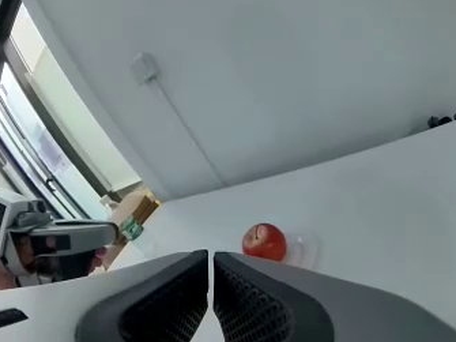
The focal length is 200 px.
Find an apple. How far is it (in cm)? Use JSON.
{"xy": [262, 241], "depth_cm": 33.6}
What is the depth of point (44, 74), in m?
1.218
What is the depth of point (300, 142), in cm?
62.4
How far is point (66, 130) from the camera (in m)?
1.421
